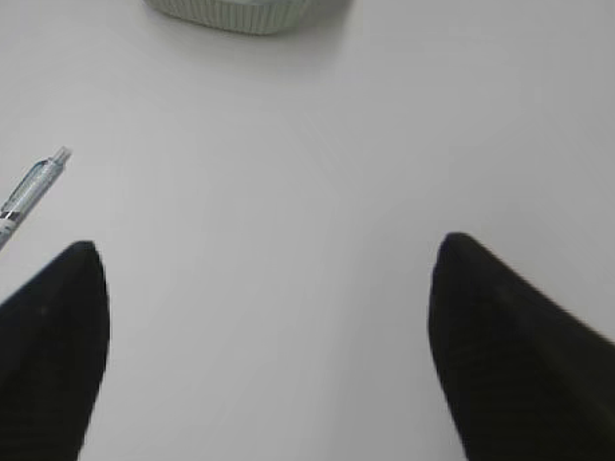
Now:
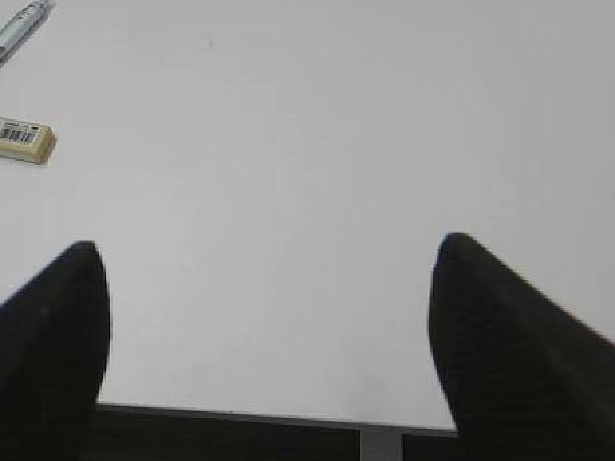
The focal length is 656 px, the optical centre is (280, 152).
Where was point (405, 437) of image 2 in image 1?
out of view
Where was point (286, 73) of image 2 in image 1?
[288, 269]
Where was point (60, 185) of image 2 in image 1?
hidden
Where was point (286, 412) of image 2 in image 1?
out of view
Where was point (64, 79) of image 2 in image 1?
hidden
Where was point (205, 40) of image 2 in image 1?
[216, 219]
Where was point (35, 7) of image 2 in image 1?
[50, 164]
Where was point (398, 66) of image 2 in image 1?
[396, 275]
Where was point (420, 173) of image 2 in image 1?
[394, 403]
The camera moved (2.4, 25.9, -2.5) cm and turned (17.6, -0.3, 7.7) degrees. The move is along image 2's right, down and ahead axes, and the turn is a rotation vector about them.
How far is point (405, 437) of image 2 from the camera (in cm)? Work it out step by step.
Match in image 1: out of view, so can't triangulate
Estimated depth ≈ 32.4 cm
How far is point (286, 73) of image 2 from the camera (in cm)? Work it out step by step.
Match in image 1: (288, 269)
Lens distortion: small
Without the rotation = (288, 269) rotated by (-17.6, 0.3, -7.7) degrees = (325, 493)
Parallax in y = 493 − 73 = 420 px
Pixels from centre = 493 − 152 = 341 px
Depth = (focal length × move down − pixels from centre × move ahead) / parallax = (656 × 25.9 − 341 × (-2.5)) / 420 = (16990.4 − (-852.5)) / 420 = 17842.9 / 420 = 42.5 cm
